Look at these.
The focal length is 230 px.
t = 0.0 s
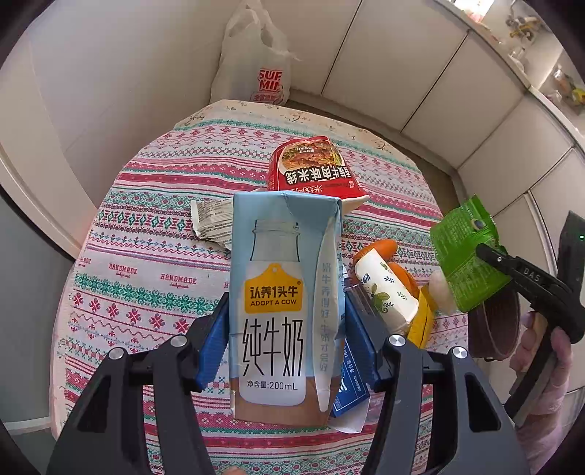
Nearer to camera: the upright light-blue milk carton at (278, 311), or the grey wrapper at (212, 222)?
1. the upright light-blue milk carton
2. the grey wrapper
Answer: 1
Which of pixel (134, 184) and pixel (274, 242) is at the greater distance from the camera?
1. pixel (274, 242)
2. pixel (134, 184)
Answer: 2
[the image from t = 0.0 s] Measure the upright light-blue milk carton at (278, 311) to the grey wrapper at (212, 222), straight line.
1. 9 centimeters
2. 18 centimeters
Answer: 2
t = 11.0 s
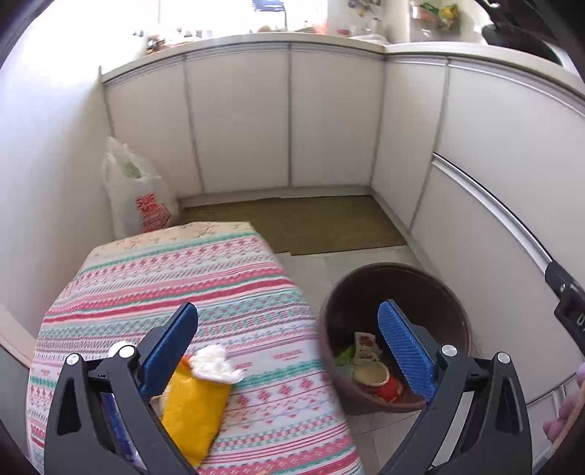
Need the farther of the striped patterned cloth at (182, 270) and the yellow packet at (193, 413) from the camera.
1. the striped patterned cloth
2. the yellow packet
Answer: 1
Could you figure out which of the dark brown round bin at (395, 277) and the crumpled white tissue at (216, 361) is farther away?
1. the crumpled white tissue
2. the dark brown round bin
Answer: 2
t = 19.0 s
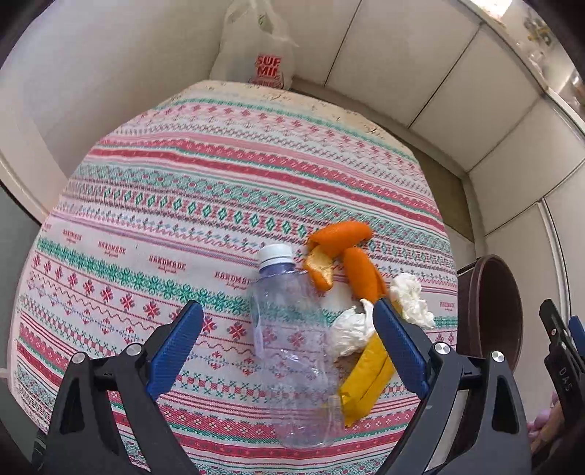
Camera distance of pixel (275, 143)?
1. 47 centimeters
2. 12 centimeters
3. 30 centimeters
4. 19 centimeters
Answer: 3
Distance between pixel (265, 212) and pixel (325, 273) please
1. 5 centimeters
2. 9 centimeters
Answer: 2
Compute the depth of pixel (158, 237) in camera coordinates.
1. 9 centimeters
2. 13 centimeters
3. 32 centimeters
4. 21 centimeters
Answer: 4
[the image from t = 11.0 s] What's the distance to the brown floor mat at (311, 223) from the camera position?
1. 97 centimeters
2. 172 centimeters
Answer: 1
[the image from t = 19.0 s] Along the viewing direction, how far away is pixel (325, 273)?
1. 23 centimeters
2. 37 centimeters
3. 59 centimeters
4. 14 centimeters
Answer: 1
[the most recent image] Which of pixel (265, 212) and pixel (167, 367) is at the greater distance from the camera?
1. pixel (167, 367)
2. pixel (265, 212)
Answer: 2
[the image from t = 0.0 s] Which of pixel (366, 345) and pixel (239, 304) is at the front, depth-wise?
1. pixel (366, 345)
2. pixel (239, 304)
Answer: 1
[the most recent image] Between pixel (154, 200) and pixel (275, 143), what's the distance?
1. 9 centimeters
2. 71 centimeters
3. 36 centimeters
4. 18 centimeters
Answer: 4
